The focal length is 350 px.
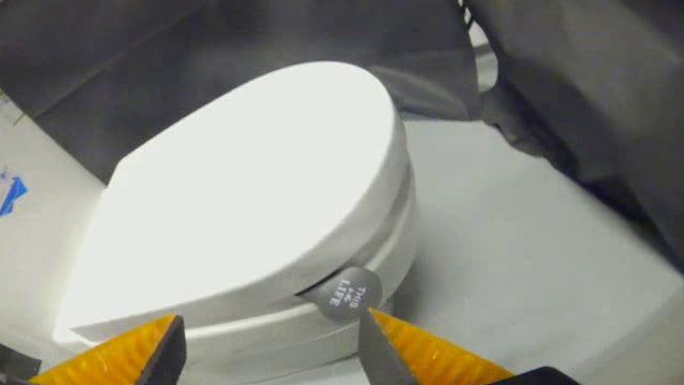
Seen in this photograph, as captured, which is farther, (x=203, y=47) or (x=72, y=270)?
(x=203, y=47)

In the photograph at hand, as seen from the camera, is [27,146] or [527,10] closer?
[27,146]

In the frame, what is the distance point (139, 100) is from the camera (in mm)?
835

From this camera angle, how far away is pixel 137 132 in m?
0.908

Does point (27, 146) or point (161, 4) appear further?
point (161, 4)

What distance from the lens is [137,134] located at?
0.914 meters

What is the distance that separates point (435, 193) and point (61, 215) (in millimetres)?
717

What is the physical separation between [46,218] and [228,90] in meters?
0.692

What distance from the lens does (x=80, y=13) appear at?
0.573m

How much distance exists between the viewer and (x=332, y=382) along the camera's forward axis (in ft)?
1.560

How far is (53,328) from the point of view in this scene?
0.988 ft

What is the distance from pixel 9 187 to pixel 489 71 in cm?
117.3

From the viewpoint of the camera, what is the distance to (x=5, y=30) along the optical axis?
46.9cm

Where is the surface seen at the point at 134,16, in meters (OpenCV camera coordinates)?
(-0.507, -0.527, 0.661)

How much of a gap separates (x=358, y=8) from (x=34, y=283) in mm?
997

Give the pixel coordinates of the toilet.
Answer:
[266,341]

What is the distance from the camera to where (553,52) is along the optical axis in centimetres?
49.3

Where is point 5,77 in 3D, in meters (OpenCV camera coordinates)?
(-0.921, -0.377, 0.564)
